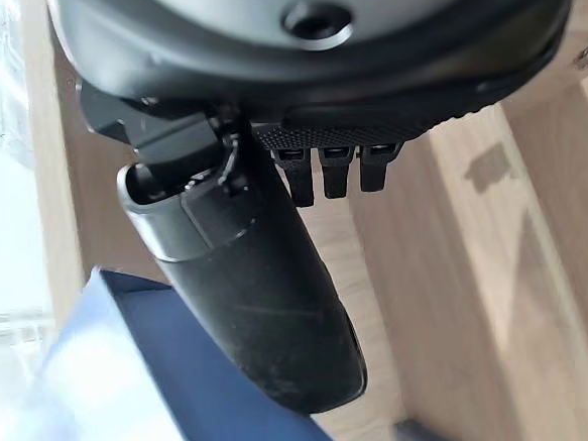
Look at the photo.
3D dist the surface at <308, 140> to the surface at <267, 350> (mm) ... 51
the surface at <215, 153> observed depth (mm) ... 55
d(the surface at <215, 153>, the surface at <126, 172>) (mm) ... 17
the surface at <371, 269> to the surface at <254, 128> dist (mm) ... 376
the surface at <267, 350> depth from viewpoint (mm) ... 71
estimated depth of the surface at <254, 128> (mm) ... 64
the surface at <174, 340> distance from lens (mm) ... 94
